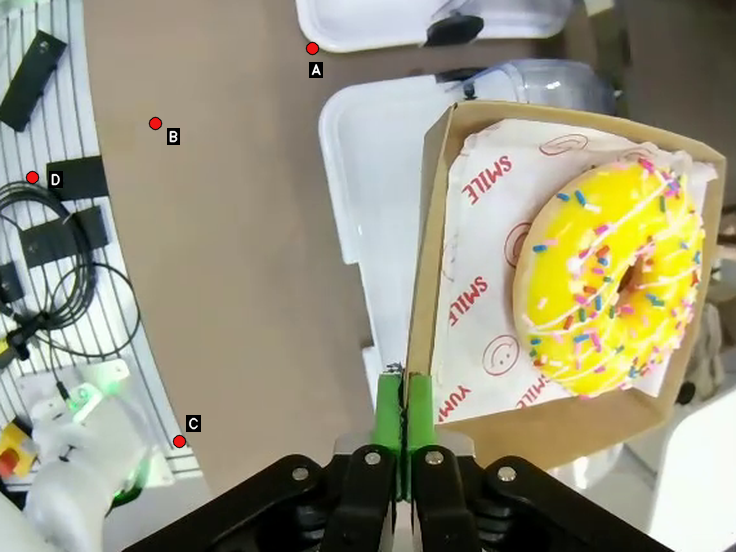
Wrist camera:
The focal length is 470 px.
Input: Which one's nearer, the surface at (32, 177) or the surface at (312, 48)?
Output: The surface at (312, 48) is nearer the lens.
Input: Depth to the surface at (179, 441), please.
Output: Close to 0.687 m.
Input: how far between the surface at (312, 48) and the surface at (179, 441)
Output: It comes to 0.614 m.
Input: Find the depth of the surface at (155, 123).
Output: That's 0.445 m.
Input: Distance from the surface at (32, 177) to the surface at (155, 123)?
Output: Straight line: 0.298 m.
